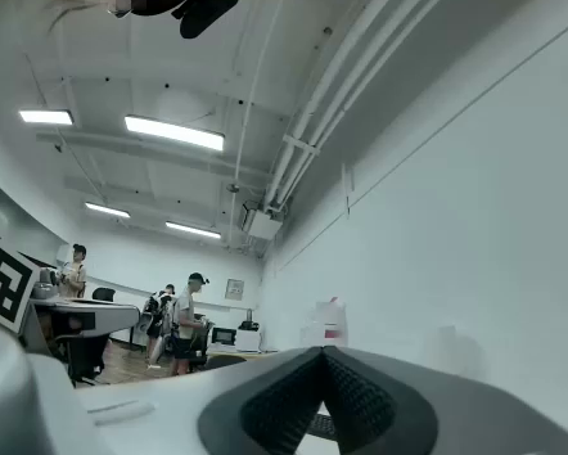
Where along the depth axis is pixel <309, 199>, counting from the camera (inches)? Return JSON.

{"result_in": 117.1}

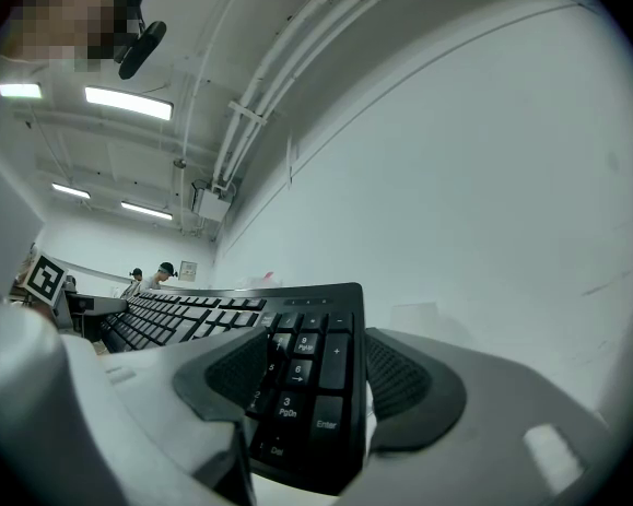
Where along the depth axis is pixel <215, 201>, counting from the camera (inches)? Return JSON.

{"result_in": 103.3}

